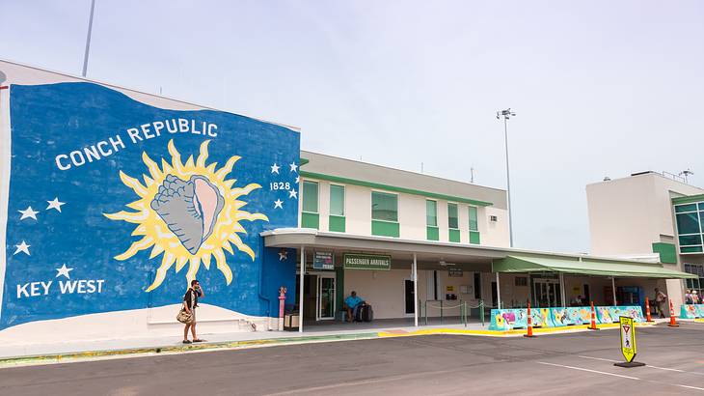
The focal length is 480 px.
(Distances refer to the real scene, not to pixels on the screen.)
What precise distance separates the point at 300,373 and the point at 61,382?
4402 mm

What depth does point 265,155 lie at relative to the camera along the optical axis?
1886 cm

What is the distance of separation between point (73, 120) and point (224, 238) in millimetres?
6000

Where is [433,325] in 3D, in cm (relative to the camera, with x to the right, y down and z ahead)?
(363, 564, 2150)

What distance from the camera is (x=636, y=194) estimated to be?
3647cm

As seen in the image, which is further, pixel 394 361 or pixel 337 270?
pixel 337 270

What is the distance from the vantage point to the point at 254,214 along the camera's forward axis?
59.5 feet

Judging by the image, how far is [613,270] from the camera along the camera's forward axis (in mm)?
26719

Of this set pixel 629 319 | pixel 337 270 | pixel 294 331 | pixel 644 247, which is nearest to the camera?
pixel 629 319

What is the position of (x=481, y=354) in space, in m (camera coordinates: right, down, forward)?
(3.50, 4.22, 13.02)

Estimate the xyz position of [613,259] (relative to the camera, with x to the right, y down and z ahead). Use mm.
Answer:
(16516, 3863, 30484)

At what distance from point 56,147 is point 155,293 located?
532 cm

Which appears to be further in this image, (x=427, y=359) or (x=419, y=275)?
(x=419, y=275)

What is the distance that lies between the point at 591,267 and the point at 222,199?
67.6 feet

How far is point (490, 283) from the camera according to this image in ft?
98.3

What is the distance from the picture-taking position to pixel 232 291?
17.1 meters

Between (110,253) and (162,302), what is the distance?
225 cm

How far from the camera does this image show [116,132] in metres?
15.6

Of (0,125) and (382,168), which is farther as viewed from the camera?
(382,168)

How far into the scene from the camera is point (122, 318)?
14.8 meters

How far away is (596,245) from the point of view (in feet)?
128

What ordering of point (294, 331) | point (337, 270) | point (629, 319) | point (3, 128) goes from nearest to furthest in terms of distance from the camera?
point (629, 319) < point (3, 128) < point (294, 331) < point (337, 270)

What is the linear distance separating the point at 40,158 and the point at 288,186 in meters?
8.38
